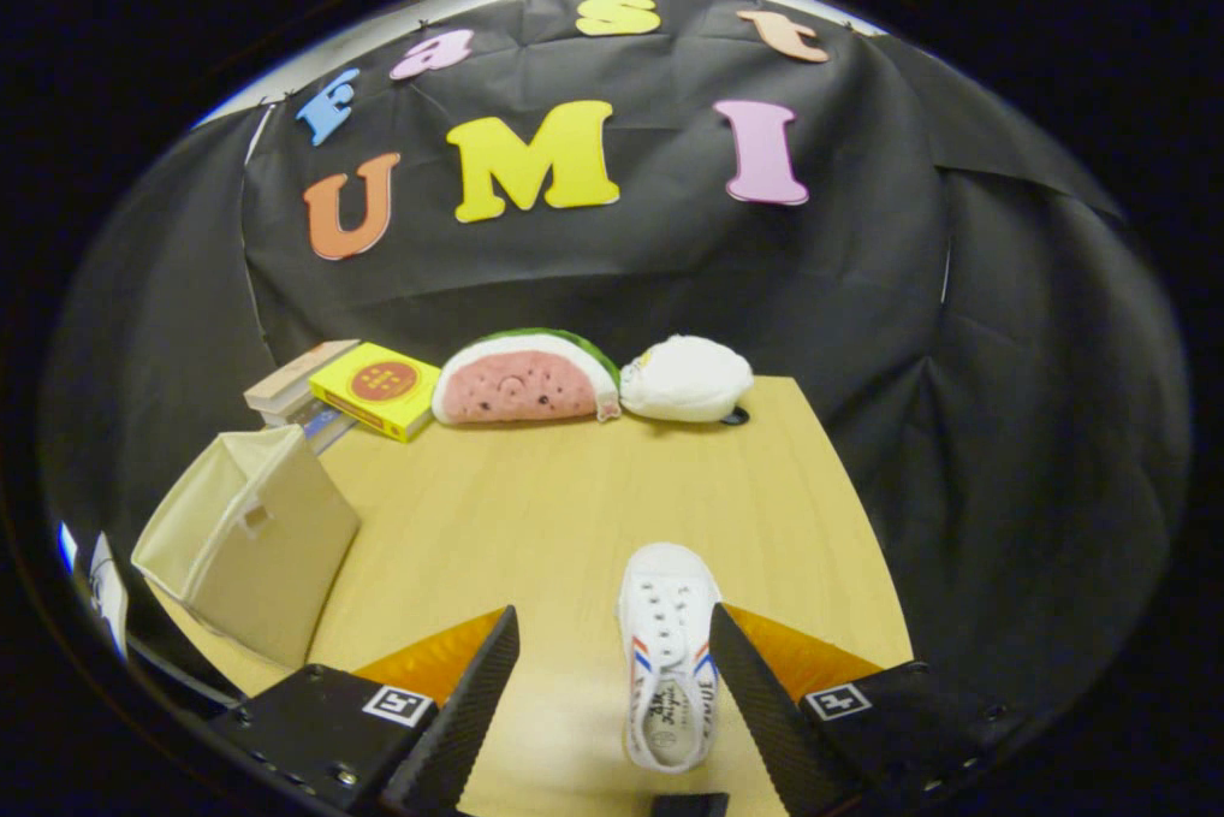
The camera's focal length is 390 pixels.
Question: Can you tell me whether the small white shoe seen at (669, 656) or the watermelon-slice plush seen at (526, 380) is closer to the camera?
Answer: small white shoe

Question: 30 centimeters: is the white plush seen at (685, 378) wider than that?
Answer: No.

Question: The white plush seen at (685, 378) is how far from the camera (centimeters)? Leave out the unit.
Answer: 52.4

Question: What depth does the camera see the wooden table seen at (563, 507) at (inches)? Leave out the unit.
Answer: 17.2

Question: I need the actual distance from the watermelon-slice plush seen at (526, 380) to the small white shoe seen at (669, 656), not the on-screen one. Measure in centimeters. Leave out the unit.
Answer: 45.0

